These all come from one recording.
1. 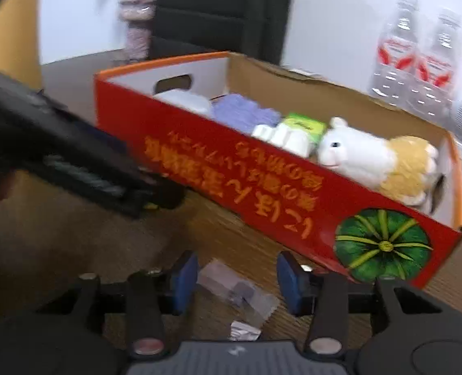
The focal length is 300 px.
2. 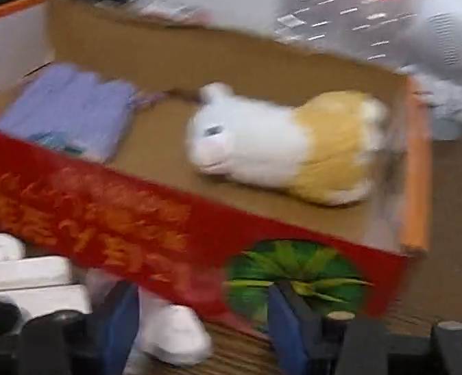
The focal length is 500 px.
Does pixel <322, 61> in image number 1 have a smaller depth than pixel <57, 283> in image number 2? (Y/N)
N
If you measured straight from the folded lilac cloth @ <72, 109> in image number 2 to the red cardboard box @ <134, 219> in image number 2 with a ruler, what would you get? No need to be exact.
~18 cm
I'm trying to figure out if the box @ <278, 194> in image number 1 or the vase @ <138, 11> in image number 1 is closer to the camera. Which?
the box
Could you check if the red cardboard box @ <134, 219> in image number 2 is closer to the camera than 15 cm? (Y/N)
N
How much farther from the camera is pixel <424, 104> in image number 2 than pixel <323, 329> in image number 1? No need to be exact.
39 cm
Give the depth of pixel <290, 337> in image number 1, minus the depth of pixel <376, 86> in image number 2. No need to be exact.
-22 cm
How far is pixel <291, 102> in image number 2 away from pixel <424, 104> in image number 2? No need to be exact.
~15 cm
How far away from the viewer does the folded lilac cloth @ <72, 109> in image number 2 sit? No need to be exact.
~36 cm
